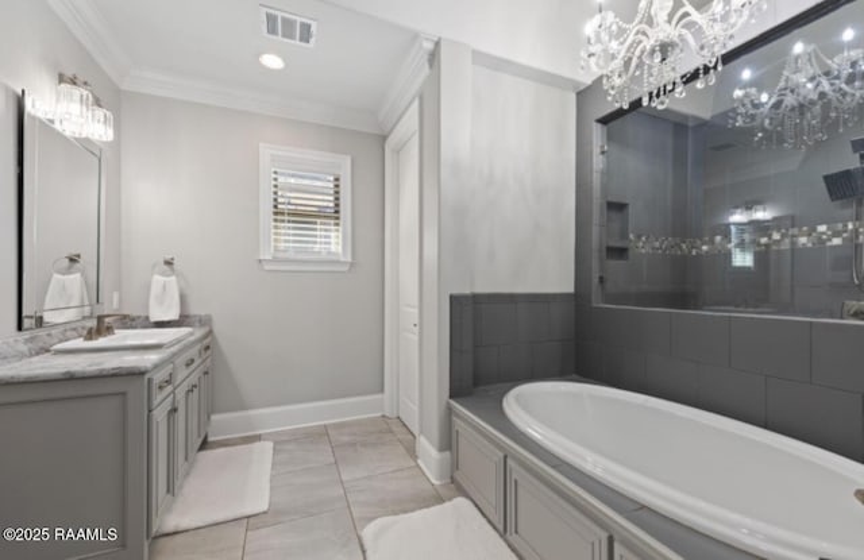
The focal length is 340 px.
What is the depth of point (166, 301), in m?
2.334
